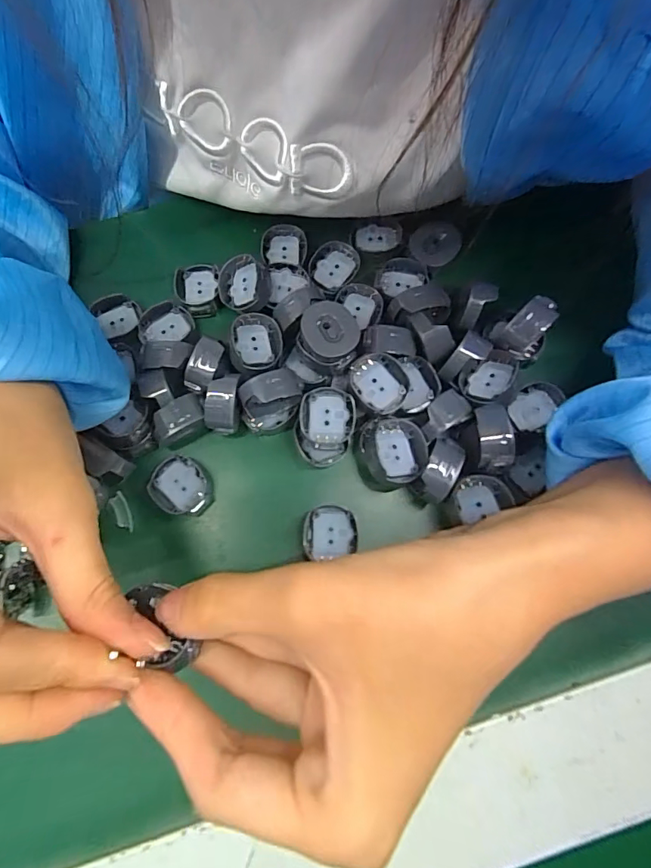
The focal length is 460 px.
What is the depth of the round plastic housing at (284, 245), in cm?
25.3
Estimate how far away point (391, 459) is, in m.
0.202
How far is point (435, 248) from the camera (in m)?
0.240
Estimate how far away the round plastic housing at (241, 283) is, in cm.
24.0
